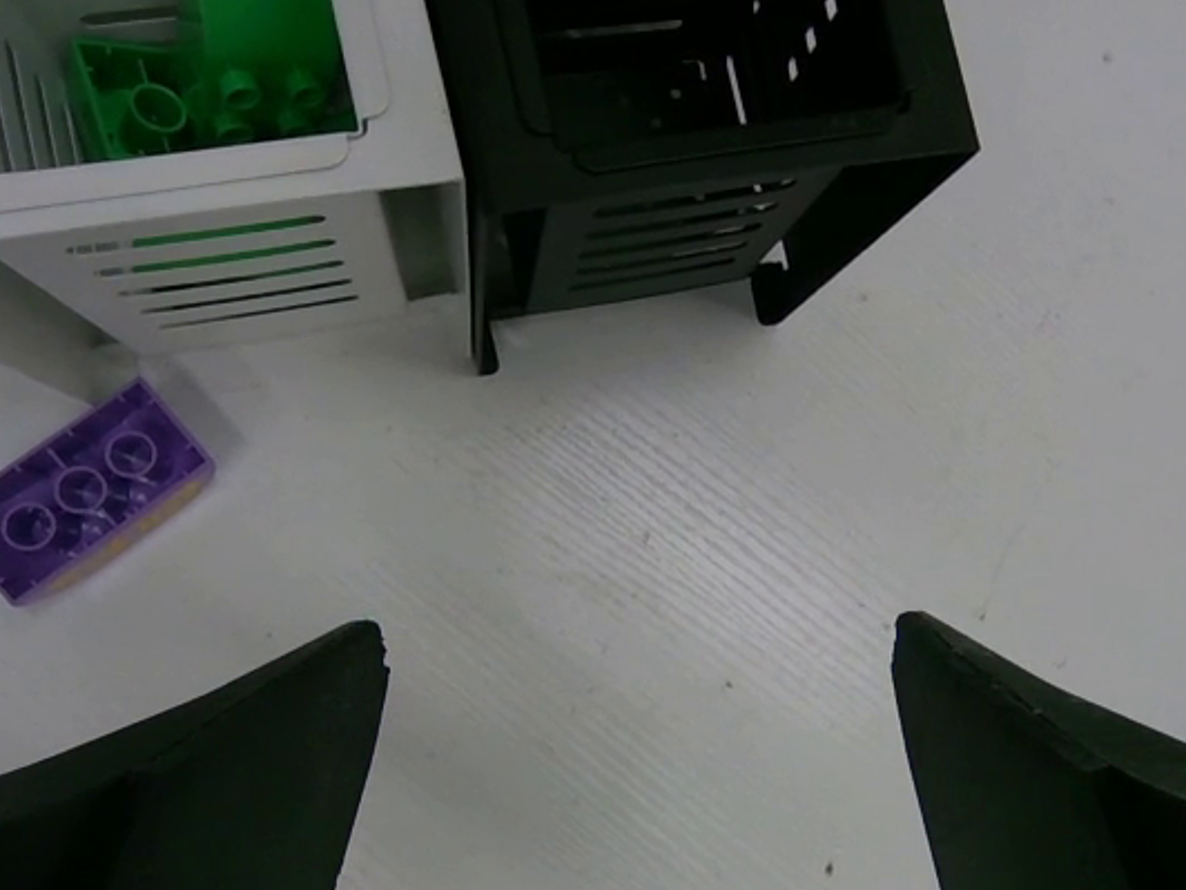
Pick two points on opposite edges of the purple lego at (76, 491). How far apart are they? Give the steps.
Actual size ≈ 3.5 cm
Edge pixels: (44, 444), (119, 553)
Apparent size = √((119 − 44)² + (553 − 444)²) = 132 px
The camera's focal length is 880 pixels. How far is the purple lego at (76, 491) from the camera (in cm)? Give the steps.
Depth = focal length × actual size / apparent size = 880 × 3.5 / 132 = 23.3 cm
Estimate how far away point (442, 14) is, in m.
0.164
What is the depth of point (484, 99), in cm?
16.4
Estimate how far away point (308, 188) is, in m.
0.155
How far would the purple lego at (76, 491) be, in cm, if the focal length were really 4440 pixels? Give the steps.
Depth = focal length × actual size / apparent size = 4440 × 3.5 / 132 = 117.7 cm
